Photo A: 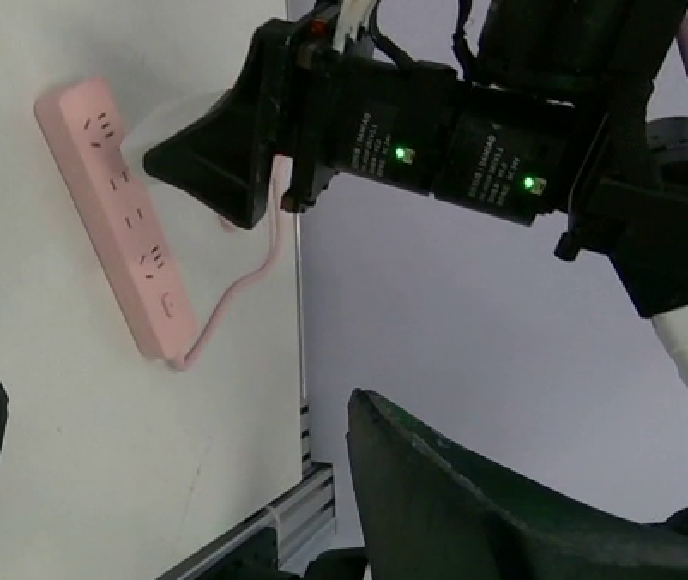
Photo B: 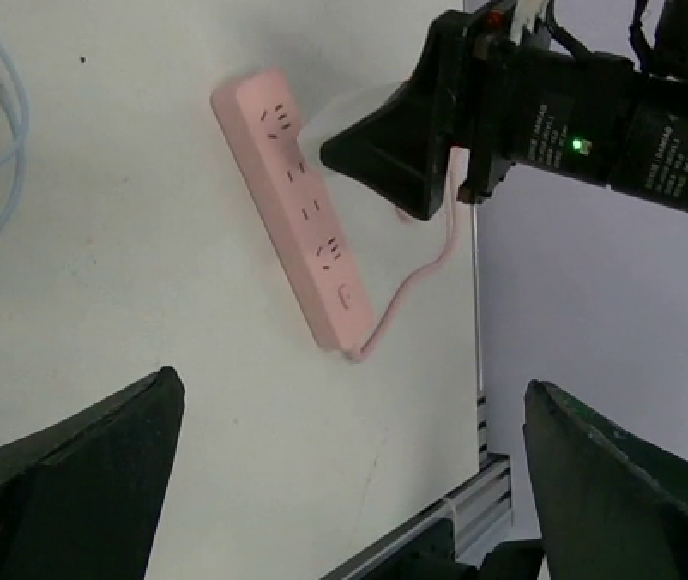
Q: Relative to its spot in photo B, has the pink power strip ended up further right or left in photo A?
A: Left
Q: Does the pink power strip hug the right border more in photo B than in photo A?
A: Yes
